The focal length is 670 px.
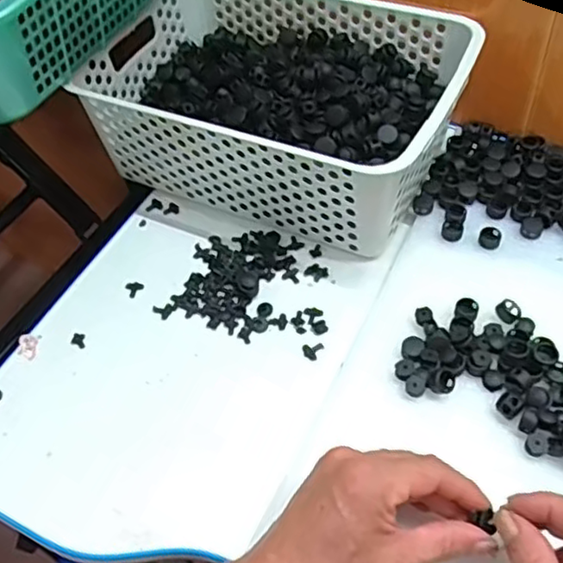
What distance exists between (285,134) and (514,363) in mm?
246

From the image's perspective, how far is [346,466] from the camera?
361 mm

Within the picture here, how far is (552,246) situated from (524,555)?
0.865ft

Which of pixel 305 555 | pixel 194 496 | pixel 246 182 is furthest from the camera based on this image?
pixel 246 182

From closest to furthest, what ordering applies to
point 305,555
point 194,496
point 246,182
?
1. point 305,555
2. point 194,496
3. point 246,182

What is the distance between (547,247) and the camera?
0.524 metres

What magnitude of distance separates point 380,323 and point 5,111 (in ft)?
1.063

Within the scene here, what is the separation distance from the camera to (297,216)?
1.786 ft

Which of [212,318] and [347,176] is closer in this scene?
[347,176]

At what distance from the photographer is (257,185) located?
53.3 centimetres

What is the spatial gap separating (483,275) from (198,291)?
224 mm

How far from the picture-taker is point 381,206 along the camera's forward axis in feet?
1.620

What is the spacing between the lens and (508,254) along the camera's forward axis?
523 millimetres

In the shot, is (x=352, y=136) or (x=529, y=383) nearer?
(x=529, y=383)

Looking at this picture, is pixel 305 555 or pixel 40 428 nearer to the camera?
pixel 305 555

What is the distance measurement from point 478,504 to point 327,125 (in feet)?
0.991

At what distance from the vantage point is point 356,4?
1.942ft

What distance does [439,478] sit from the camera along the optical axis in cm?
36.3

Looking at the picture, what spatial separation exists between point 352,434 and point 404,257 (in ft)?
0.519

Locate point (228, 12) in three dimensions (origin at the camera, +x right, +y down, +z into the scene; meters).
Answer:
(-0.053, -0.266, 0.655)

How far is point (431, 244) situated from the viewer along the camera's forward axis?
53.8cm

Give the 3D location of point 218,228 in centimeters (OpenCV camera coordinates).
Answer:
(-5.5, -4.6, 57.8)

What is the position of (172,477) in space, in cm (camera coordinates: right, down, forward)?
(-7.3, 13.1, 44.9)
